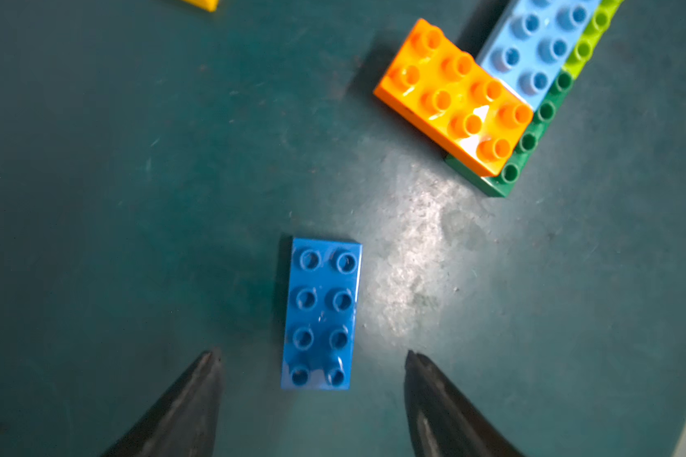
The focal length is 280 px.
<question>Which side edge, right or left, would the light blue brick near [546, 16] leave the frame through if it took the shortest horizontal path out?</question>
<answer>Right.</answer>
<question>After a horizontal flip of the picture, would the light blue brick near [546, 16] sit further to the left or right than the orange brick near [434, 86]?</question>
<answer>Left.</answer>
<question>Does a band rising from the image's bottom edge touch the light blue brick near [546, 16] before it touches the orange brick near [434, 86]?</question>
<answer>No.</answer>
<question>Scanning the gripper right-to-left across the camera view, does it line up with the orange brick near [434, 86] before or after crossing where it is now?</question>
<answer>Before.</answer>
